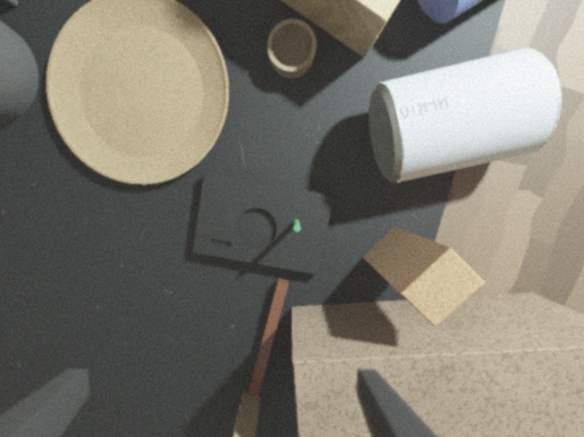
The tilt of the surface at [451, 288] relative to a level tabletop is 0 deg.
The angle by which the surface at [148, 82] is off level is 0 deg.
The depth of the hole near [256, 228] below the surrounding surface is 0.6 centimetres.
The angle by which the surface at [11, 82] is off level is 85 deg.
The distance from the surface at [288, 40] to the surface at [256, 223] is 15.3 centimetres.
